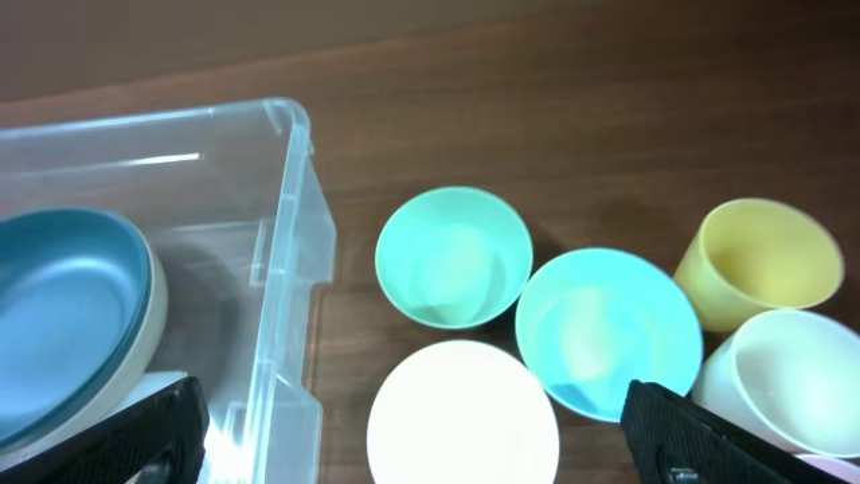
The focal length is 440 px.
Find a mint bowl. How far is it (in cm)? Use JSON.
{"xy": [453, 256], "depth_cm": 38.1}
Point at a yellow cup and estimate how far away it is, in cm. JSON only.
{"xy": [755, 262], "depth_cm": 31.2}
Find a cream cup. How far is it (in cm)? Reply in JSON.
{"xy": [793, 383], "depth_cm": 28.5}
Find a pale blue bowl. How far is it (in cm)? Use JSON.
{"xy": [608, 330], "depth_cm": 33.6}
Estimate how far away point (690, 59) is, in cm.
46.8
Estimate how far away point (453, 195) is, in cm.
36.4
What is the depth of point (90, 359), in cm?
34.8
